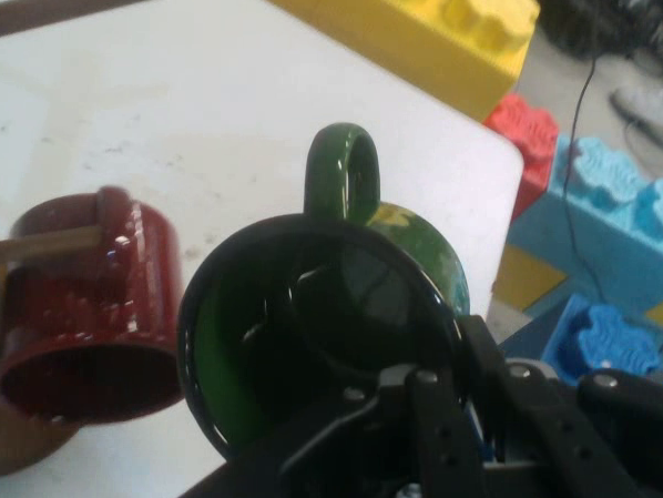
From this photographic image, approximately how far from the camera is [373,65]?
26.64 inches

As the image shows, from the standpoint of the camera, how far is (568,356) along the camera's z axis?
861 millimetres

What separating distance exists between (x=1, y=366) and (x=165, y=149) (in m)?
0.273

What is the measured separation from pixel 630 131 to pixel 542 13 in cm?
41.1

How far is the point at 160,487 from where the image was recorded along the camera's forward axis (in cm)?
40.3

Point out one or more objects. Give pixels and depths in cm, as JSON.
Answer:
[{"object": "red mug", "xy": [95, 311], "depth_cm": 29.2}]

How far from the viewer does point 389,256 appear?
17.0 centimetres

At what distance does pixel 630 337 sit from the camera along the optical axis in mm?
880

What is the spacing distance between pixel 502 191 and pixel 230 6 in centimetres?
31.7

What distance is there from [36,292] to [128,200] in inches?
2.29

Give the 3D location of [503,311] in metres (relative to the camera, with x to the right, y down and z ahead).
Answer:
(0.333, 0.120, 1.303)

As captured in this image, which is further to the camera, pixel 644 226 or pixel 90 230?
pixel 644 226

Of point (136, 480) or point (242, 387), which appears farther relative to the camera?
point (136, 480)

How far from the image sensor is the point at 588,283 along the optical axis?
46.08 inches

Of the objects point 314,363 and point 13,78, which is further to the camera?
point 13,78

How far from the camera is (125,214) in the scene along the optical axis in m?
0.307

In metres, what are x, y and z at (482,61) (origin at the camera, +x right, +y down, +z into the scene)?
(0.208, -0.259, 0.927)

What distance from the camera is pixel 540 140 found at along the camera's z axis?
1.074 m
